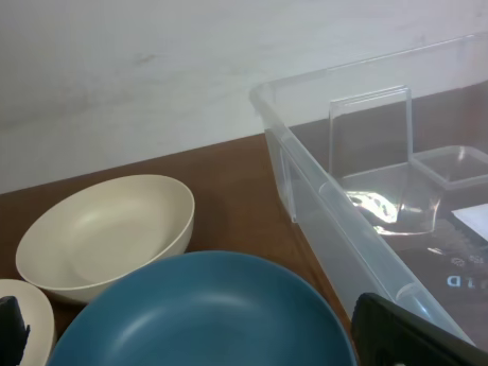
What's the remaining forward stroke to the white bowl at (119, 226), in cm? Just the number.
31.4

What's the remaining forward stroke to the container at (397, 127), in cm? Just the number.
33.5

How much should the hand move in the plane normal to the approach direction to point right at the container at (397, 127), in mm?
right by 247; down by 40

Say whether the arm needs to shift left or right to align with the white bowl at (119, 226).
left

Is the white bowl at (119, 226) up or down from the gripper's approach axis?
down

